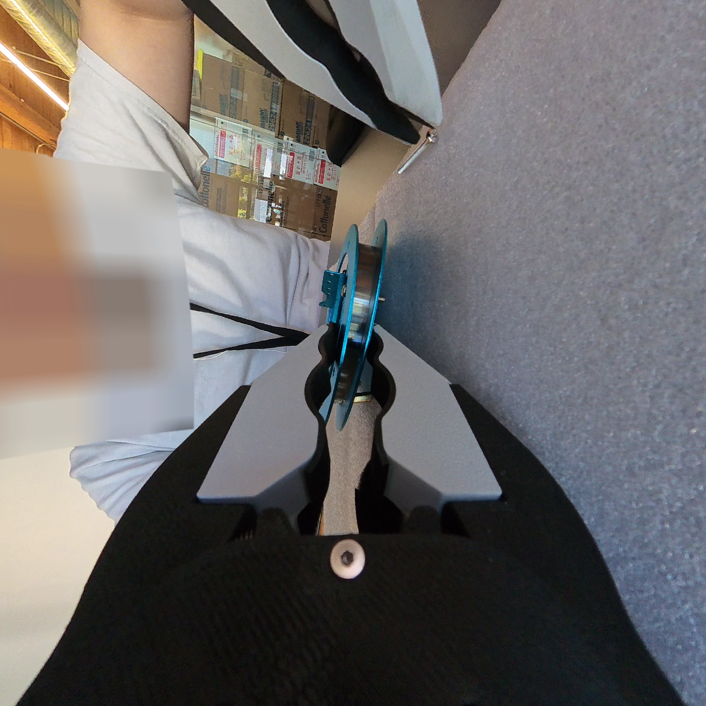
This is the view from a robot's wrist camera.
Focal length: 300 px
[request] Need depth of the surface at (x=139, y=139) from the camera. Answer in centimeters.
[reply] About 32.8 cm.
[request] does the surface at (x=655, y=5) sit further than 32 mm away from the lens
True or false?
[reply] True.
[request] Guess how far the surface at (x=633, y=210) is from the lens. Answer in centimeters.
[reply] About 6.6 cm.
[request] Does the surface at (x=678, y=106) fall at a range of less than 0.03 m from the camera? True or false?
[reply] False.
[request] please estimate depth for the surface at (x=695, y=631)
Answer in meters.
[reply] About 0.051 m.
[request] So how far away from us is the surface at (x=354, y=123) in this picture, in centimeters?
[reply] About 27.4 cm.
